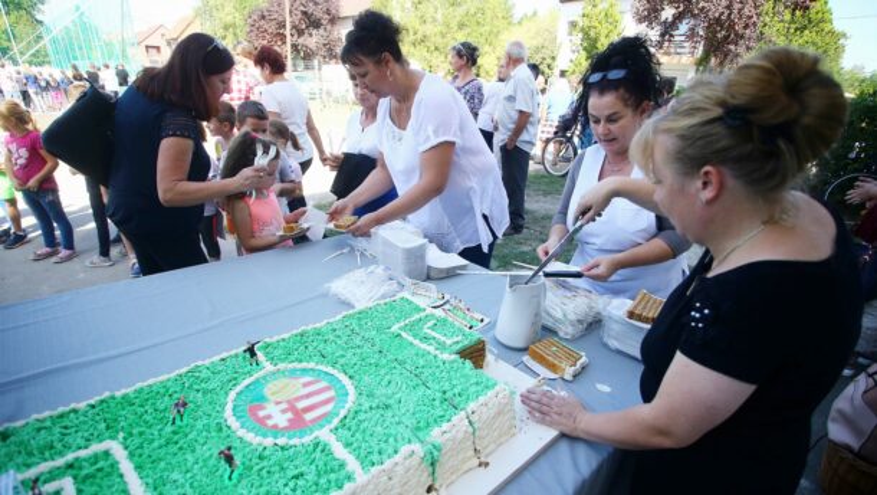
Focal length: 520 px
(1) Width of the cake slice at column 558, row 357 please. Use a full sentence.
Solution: Measured across, the cake slice at column 558, row 357 comes to 6.3 cm.
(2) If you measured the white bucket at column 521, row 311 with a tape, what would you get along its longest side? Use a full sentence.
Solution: The longest visible dimension of the white bucket at column 521, row 311 is 16.3 cm.
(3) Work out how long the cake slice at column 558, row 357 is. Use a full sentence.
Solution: Judging from the image, the cake slice at column 558, row 357 is about 12.0 cm long.
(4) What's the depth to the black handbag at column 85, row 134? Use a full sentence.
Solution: The distance from the camera to the black handbag at column 85, row 134 is 160.6 cm.
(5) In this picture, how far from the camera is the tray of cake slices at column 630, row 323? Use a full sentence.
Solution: The distance from the camera to the tray of cake slices at column 630, row 323 is 114.7 cm.
